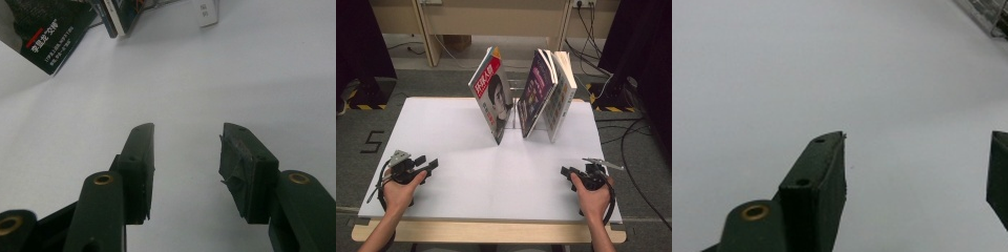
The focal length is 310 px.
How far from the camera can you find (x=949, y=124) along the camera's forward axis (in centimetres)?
20.7

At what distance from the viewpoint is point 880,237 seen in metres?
0.146

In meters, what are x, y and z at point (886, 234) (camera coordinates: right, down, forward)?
(0.022, 0.052, 0.147)

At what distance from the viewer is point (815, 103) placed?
205mm

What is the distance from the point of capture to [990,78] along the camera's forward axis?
255mm

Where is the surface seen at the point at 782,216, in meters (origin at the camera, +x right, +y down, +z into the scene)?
(-0.012, 0.019, 0.069)

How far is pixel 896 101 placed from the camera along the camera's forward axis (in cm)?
21.7

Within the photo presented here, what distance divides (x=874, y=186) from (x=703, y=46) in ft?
0.505

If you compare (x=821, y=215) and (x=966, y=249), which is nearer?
(x=821, y=215)

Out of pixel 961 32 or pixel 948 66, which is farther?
pixel 961 32

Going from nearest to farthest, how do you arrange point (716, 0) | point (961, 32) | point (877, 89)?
point (877, 89), point (716, 0), point (961, 32)

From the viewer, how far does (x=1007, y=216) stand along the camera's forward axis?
0.272 feet

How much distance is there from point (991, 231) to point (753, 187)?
12.3cm

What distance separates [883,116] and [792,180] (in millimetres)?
136

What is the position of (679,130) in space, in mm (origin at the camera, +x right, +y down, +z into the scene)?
(-81, 2, 177)

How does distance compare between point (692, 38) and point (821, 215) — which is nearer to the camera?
point (821, 215)

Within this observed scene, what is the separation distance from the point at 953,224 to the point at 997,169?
0.076 metres

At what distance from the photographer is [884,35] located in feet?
0.925

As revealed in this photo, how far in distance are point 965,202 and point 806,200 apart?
0.122m

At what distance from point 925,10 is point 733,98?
0.234 m

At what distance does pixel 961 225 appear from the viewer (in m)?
0.154

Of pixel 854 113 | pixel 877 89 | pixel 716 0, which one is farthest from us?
pixel 716 0

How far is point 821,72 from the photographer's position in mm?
228
